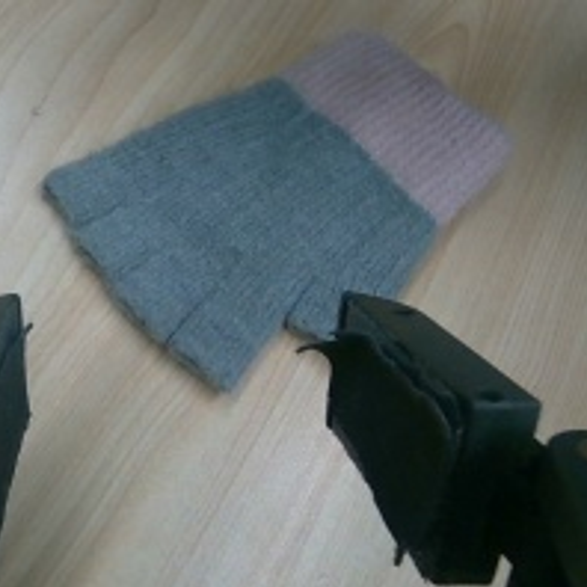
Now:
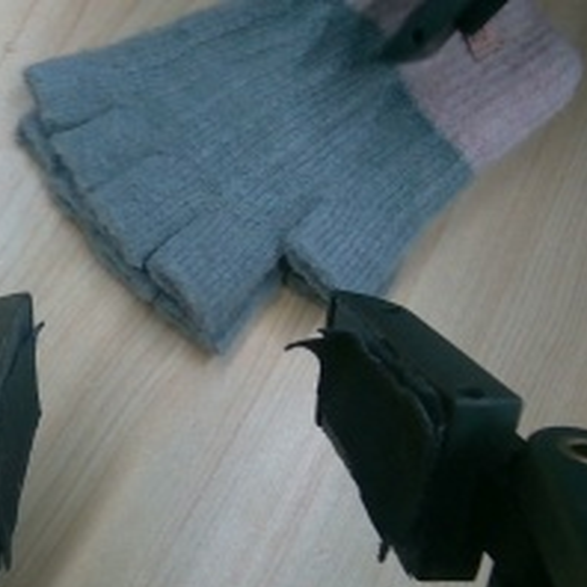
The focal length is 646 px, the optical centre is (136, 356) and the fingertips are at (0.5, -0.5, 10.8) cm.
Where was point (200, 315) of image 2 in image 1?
[209, 356]
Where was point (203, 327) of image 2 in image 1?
[211, 367]
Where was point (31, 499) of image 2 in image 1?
[51, 523]
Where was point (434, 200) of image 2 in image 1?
[417, 255]
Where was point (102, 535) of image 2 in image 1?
[118, 557]
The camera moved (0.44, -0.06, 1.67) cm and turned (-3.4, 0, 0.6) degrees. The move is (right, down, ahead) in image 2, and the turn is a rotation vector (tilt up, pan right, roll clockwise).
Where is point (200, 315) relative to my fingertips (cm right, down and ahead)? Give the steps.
In image 1: (209, 356)
Lens distortion: small
Without the rotation = (209, 356) rotated by (3.4, 0, -0.6) degrees = (209, 317)
Disparity in x = 209 - 200 = 9 px, too small to triangulate
Depth by eye ≈ 18.1 cm
Right of the camera = (x - centre x) × depth / focal length = (200 - 136) × 18.1 / 646 = 1.8 cm
Down from the camera = (y - centre y) × depth / focal length = (315 - 356) × 18.1 / 646 = -1.1 cm
Offset = (right, down, depth) - fingertips = (1.8, -1.1, 18.1) - (0.5, -0.5, 10.8) = (1.3, -0.6, 7.3) cm
Between the fingers? no
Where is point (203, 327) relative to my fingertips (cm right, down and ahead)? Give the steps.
In image 1: (211, 367)
Lens distortion: small
Without the rotation = (211, 367) rotated by (3.4, 0, -0.6) degrees = (211, 328)
Disparity in x = 211 - 203 = 8 px, too small to triangulate
Depth by eye ≈ 18.1 cm
Right of the camera = (x - centre x) × depth / focal length = (203 - 136) × 18.1 / 646 = 1.9 cm
Down from the camera = (y - centre y) × depth / focal length = (327 - 356) × 18.1 / 646 = -0.8 cm
Offset = (right, down, depth) - fingertips = (1.9, -0.8, 18.1) - (0.5, -0.5, 10.8) = (1.4, -0.3, 7.3) cm
Between the fingers? no
